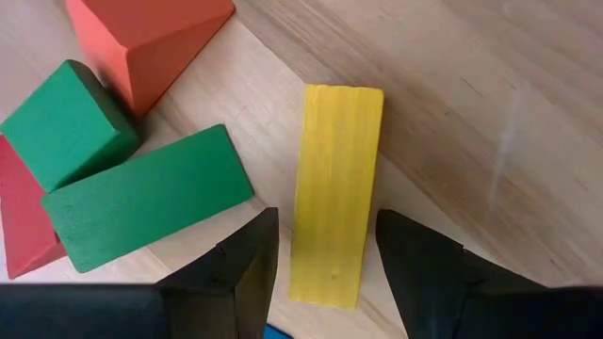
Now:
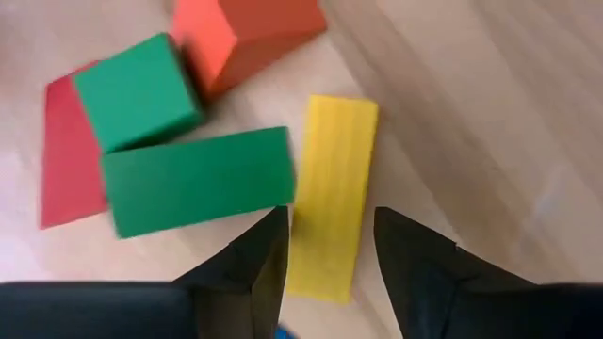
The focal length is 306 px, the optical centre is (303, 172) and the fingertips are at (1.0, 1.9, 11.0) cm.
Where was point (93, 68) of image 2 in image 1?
[16, 112]
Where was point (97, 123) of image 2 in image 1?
[33, 165]
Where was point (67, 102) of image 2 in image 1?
[7, 156]
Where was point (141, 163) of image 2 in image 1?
[84, 193]
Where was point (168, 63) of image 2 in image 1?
[80, 90]
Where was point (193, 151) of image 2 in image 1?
[134, 170]
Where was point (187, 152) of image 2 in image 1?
[127, 172]
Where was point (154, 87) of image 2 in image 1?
[73, 117]
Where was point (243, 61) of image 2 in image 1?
[152, 67]
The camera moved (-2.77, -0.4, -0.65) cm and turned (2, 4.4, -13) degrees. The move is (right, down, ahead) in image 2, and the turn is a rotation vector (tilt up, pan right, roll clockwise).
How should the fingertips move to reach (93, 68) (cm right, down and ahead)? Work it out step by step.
Same point in image 1: (16, 112)
Lens distortion: small
With the camera's turn undone = (16, 112) rotated by (-2, -4.4, 13) degrees = (-6, 49)
Disparity in x = -6 - 93 = -99 px
Pixels from centre = -6 - 303 = -309 px
Depth = (focal length * move right - pixels from centre * move ahead) / disparity = (306 * (-2.77) - (-309) * (-0.65)) / (-99) = (-847.62 - 200.85) / (-99) = -1048.47 / (-99) = 10.6 cm
Right of the camera: about -7.4 cm
Down from the camera: about -3.7 cm
From the fingertips = (right, down, depth) - fingertips = (-7.4, -3.7, 10.6) - (1.0, 1.9, 11.0) = (-8.4, -5.6, -0.4) cm
Between the fingers? no
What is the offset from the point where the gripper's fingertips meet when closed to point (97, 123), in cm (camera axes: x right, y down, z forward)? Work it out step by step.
Same point in image 1: (33, 165)
Lens distortion: small
With the camera's turn undone = (33, 165) rotated by (-2, -4.4, 13) degrees = (-2, 108)
Disparity in x = -2 - 97 = -99 px
Pixels from centre = -2 - 303 = -305 px
Depth = (focal length * move right - pixels from centre * move ahead) / disparity = (306 * (-2.77) - (-305) * (-0.65)) / (-99) = (-847.62 - 198.25) / (-99) = -1045.87 / (-99) = 10.6 cm
Right of the camera = (x - centre x) * depth / focal length = (97 - 303) * 10.6 / 306 = -7.1 cm
Down from the camera = (y - centre y) * depth / focal length = (123 - 172) * 10.6 / 306 = -1.7 cm
From the fingertips = (right, down, depth) - fingertips = (-7.1, -1.7, 10.6) - (1.0, 1.9, 11.0) = (-8.1, -3.6, -0.4) cm
Between the fingers? no
